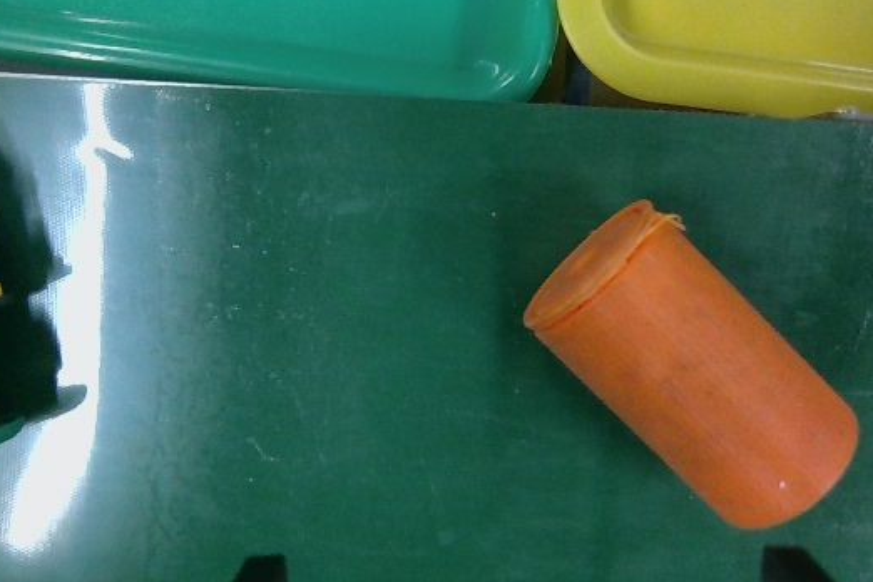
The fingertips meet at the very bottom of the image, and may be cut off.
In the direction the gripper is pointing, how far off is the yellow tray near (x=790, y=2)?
139 mm
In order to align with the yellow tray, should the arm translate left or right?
right
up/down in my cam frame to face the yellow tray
up
